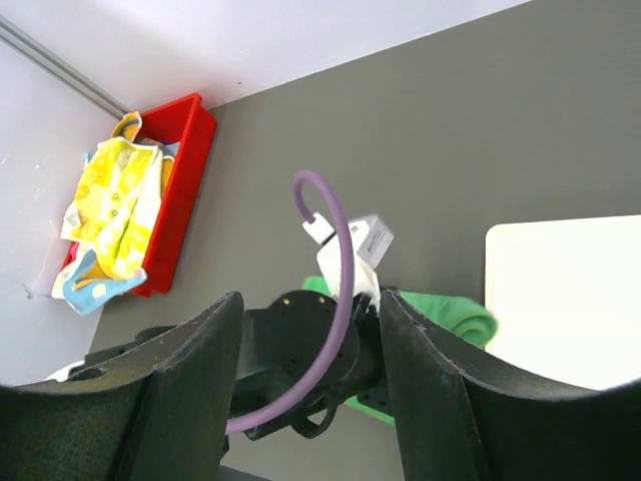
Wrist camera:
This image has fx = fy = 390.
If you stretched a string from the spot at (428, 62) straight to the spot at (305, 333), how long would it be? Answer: Approximately 57.7 centimeters
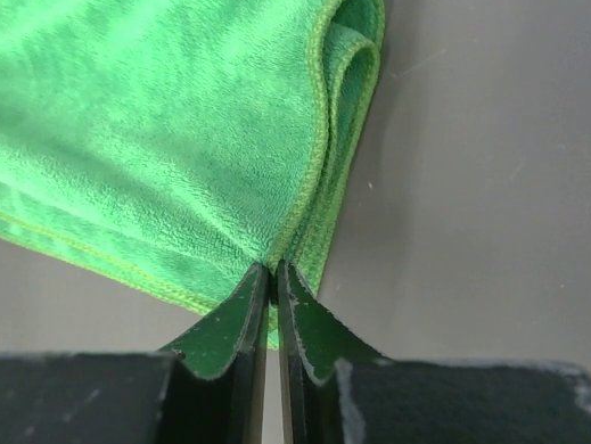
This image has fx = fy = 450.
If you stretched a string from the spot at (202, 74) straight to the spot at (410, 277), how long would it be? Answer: Approximately 12.1 centimeters
